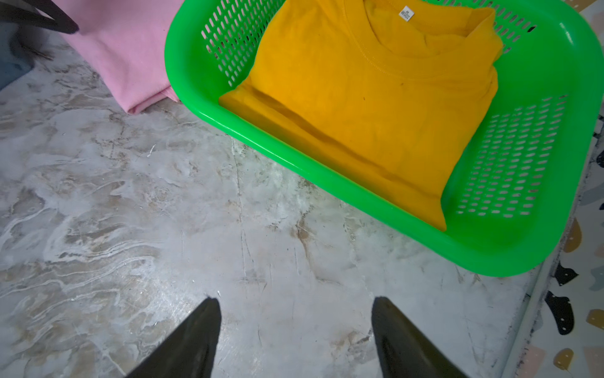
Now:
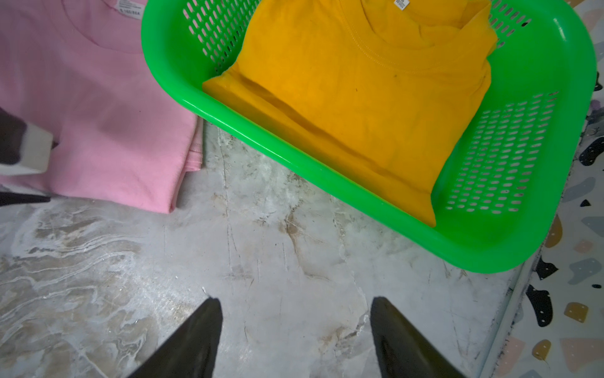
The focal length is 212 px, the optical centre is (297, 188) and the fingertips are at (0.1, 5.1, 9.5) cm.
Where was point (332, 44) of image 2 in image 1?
[339, 56]
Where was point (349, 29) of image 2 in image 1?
[355, 41]
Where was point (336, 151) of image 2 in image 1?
[345, 157]
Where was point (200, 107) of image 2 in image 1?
[217, 119]
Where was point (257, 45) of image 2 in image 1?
[268, 60]
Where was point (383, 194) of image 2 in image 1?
[392, 199]
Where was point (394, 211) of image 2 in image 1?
[403, 215]
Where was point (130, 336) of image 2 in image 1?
[149, 338]
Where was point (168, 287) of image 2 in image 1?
[185, 291]
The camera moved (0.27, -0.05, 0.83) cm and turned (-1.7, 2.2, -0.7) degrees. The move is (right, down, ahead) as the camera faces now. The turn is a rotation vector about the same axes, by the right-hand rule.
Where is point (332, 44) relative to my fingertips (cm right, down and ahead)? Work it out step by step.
Same point in image 1: (339, 56)
Lens distortion: small
Without the rotation = (339, 56) rotated by (1.7, -2.2, 0.7) degrees = (333, 49)
Shift in y = 49 - 44 = 5 px, too small to triangulate
Depth by eye ≈ 22.6 cm
Right of the camera ≈ 3.7 cm
Down from the camera ≈ -14.3 cm
From the fingertips = (right, down, depth) - fingertips = (3.7, -14.3, 22.6) - (0.1, 5.1, 9.5) = (3.6, -19.4, 13.1) cm
Between the fingers? no
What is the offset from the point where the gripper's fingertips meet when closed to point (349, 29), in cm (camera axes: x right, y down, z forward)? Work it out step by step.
Same point in image 1: (355, 41)
Lens distortion: small
Without the rotation = (355, 41) rotated by (1.7, -2.2, 0.7) degrees = (349, 34)
Shift in y = 34 - 29 = 5 px, too small to triangulate
Depth by eye ≈ 22.7 cm
Right of the camera ≈ 5.5 cm
Down from the camera ≈ -15.9 cm
From the fingertips = (right, down, depth) - fingertips = (5.5, -15.9, 22.7) - (0.1, 5.1, 9.5) = (5.4, -21.0, 13.2) cm
Between the fingers? no
